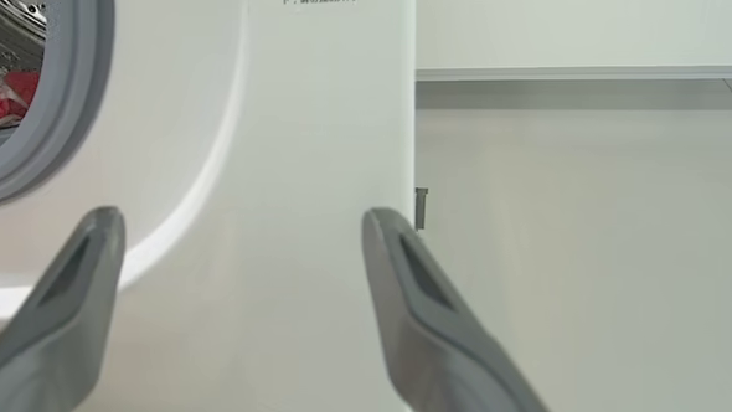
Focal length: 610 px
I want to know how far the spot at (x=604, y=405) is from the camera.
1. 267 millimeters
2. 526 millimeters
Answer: 2.
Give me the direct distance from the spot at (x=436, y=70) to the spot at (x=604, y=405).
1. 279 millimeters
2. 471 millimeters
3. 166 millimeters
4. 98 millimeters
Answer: 2.
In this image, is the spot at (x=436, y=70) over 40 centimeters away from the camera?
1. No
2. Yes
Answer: 2.
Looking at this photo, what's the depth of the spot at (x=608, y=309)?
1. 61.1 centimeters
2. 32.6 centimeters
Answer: 1.
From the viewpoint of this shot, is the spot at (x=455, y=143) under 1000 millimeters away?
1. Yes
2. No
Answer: 1.
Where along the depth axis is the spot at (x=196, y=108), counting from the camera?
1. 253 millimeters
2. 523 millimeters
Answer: 1.
